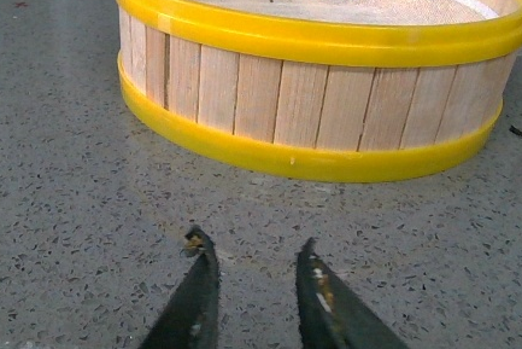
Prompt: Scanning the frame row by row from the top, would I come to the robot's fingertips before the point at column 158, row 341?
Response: Yes

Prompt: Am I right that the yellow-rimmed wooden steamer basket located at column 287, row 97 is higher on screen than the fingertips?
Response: Yes

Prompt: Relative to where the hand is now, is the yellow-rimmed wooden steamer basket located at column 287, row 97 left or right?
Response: Right

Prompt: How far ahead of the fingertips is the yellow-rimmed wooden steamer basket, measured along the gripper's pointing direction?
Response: About 4.2 inches

